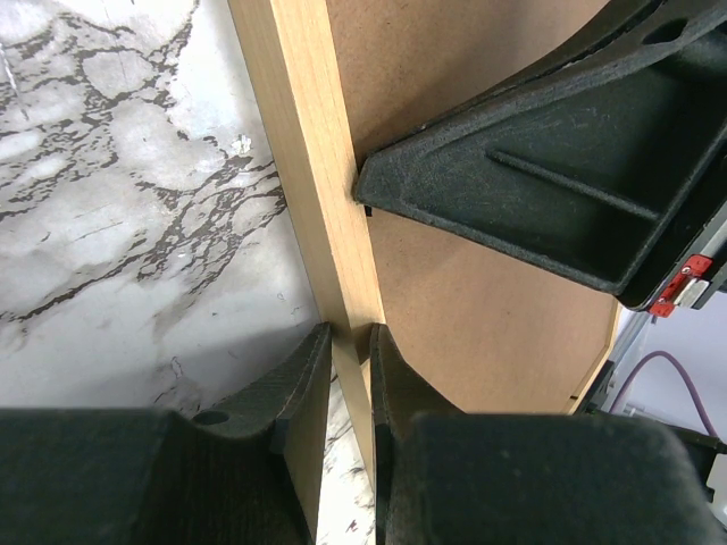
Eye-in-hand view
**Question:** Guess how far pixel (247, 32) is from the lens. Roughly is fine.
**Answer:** ~10 cm

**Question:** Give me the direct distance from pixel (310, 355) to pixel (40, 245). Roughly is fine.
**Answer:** ~6 cm

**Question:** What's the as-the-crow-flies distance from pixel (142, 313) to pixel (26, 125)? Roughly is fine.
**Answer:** ~4 cm

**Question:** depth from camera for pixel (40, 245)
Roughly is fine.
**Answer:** ~8 cm

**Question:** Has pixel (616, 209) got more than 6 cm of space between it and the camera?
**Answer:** Yes

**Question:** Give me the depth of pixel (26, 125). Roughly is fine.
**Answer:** ~8 cm

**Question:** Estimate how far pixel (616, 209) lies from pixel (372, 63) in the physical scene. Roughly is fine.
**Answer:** ~8 cm

